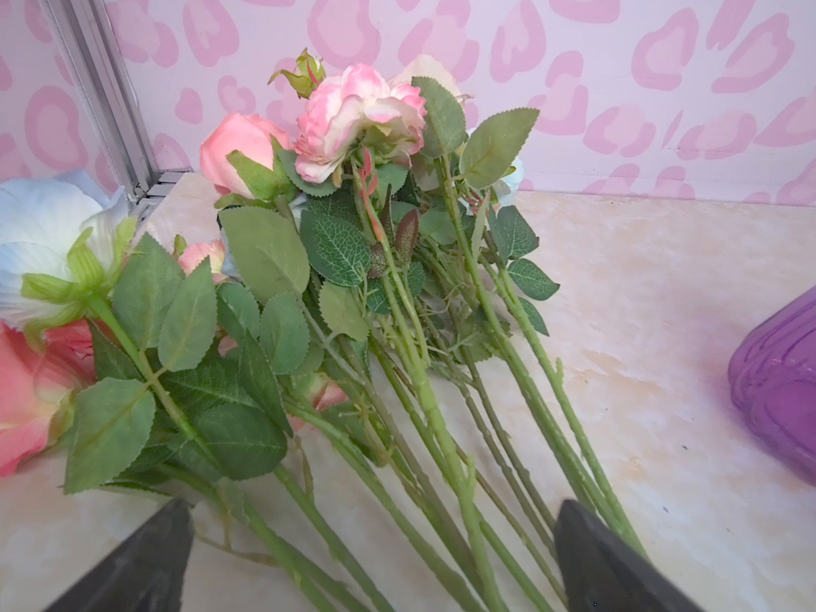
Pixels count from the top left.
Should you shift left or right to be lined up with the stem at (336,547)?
left
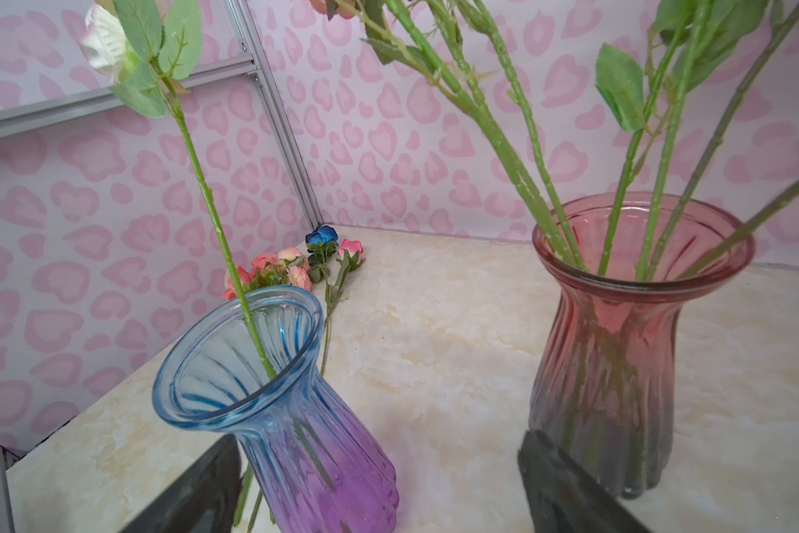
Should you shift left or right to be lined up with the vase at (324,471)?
left
